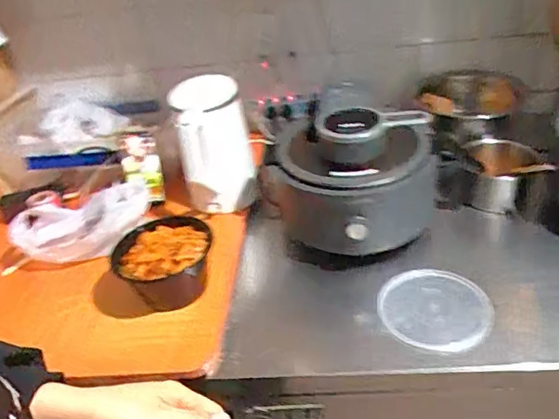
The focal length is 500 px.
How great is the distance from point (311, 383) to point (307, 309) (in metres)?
0.241

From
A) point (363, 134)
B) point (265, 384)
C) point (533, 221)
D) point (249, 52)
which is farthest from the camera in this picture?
point (249, 52)

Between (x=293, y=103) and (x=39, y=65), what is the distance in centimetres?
77.0

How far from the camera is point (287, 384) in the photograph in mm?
759

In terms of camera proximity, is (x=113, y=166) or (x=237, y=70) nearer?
(x=113, y=166)

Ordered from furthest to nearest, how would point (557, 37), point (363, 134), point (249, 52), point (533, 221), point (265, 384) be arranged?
point (249, 52) > point (557, 37) > point (533, 221) > point (363, 134) > point (265, 384)

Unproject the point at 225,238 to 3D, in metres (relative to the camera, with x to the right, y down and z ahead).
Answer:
(-0.118, 0.064, 1.110)

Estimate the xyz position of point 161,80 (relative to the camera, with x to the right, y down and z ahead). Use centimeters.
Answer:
(-30.6, -33.6, 132.5)

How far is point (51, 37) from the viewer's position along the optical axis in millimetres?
1483

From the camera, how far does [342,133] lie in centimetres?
85.1

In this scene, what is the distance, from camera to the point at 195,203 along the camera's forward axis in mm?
1076

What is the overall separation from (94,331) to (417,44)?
1.007 metres

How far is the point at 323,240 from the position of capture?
0.954 metres

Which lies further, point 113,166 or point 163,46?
point 163,46

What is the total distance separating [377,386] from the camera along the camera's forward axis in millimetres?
742

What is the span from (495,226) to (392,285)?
0.278 metres

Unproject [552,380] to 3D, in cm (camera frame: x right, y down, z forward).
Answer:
(40.2, 25.2, 70.8)

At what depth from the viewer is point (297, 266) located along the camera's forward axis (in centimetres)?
102.1

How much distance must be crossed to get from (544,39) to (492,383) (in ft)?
2.564

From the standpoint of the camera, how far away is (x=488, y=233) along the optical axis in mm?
1004

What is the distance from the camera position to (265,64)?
4.205 feet

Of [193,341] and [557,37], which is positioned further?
[557,37]

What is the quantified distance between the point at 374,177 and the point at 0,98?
0.903m
